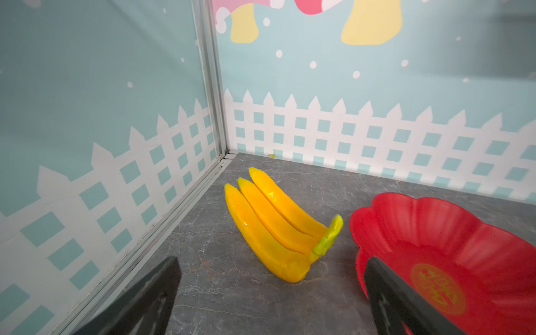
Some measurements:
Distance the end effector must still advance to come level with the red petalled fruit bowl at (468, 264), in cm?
Approx. 12 cm.
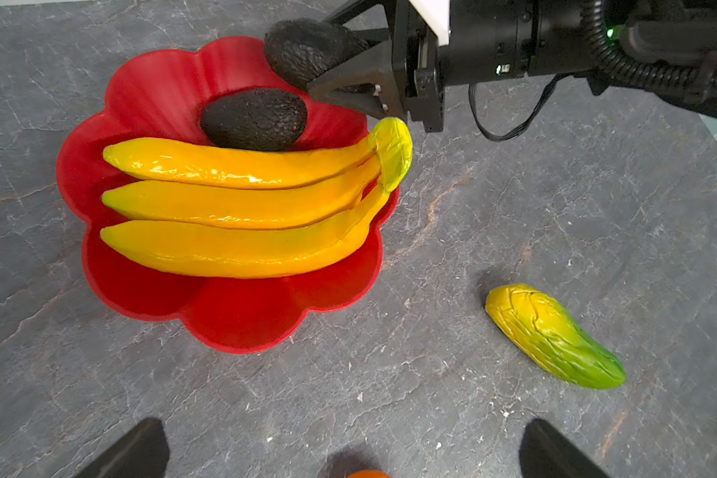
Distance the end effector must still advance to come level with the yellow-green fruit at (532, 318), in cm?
Approx. 18 cm.
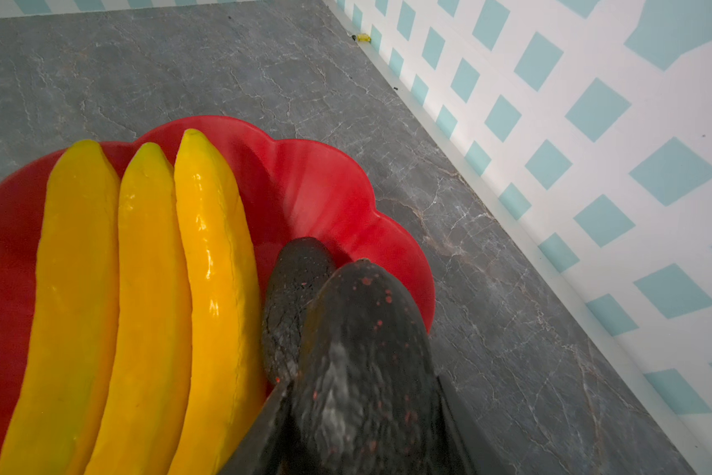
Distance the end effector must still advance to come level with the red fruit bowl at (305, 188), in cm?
Approx. 14 cm.
